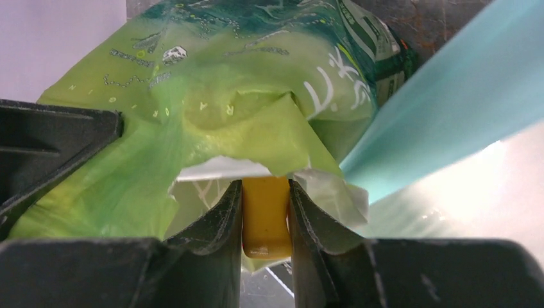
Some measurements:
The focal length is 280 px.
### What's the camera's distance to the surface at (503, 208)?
Approximately 24.0cm

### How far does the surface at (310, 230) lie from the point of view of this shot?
Approximately 8.3cm

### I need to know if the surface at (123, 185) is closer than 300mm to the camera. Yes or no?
Yes

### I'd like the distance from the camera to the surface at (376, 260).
Approximately 3.4cm

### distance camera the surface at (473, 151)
Approximately 11.2cm

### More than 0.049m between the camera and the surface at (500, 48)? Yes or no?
Yes

